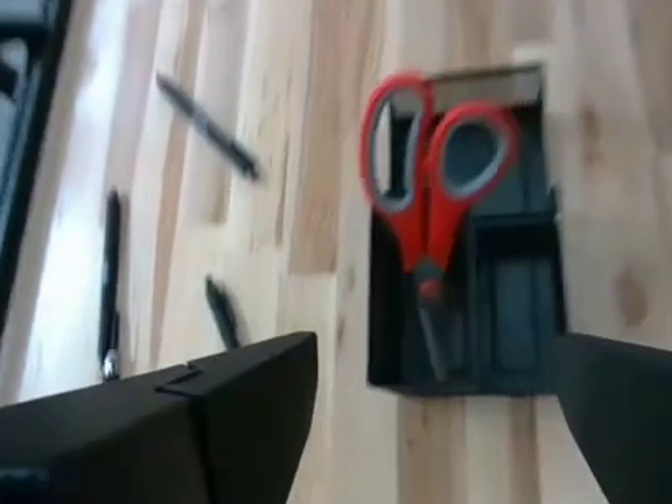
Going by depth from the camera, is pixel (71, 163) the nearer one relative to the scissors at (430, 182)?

no

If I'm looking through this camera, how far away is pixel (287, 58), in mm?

454 millimetres

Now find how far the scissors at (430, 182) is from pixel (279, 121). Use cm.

21.0 centimetres

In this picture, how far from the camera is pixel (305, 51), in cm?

45.1 centimetres

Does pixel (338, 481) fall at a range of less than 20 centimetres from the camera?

no

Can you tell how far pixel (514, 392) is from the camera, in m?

0.313 metres

